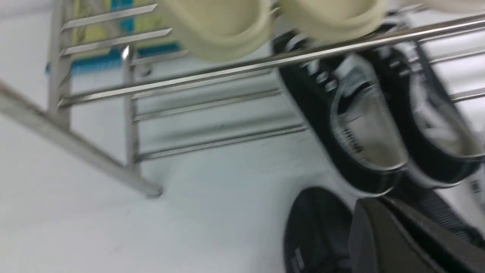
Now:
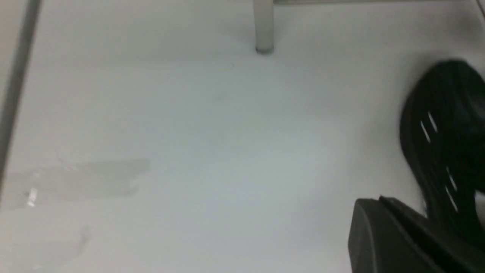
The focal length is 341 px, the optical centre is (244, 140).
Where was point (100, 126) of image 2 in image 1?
out of view
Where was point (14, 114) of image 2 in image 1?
out of view
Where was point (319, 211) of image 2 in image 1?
out of view
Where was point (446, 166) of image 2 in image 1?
out of view
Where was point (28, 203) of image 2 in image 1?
out of view
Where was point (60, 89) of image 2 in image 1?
out of view
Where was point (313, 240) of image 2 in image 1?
out of view
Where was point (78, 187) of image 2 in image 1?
out of view
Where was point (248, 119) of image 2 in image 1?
out of view
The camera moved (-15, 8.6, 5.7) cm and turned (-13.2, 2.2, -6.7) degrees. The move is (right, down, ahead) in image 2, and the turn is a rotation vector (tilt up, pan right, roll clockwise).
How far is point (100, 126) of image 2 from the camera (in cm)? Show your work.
In image 1: out of view, so can't triangulate
Estimated depth ≈ 41.0 cm
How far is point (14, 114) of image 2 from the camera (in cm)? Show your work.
In image 1: out of view, so can't triangulate
Estimated depth ≈ 41.7 cm
